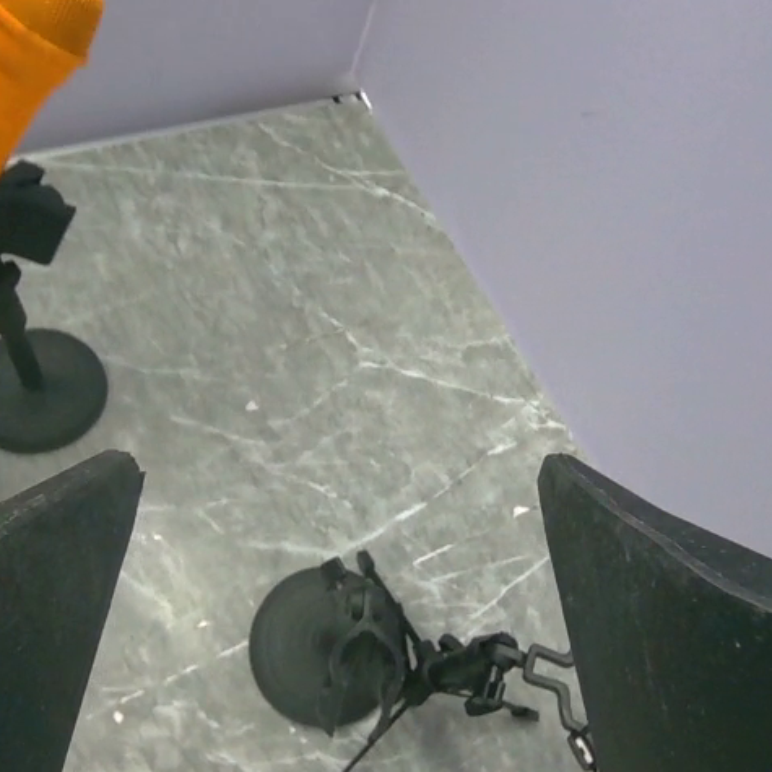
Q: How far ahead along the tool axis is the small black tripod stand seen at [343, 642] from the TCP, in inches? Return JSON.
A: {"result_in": 1.9}
